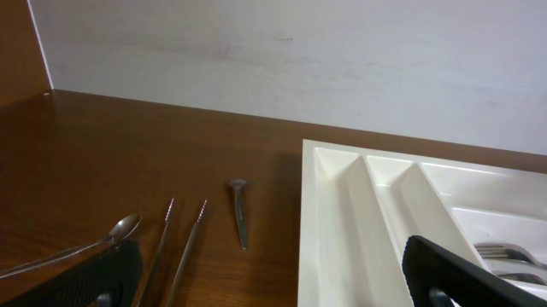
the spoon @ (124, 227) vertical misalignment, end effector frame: down: 13.5 cm
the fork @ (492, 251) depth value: 33.1 cm
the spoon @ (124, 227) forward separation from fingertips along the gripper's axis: 16.7 cm
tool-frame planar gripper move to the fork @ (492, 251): right: 26.3 cm; down: 17.9 cm
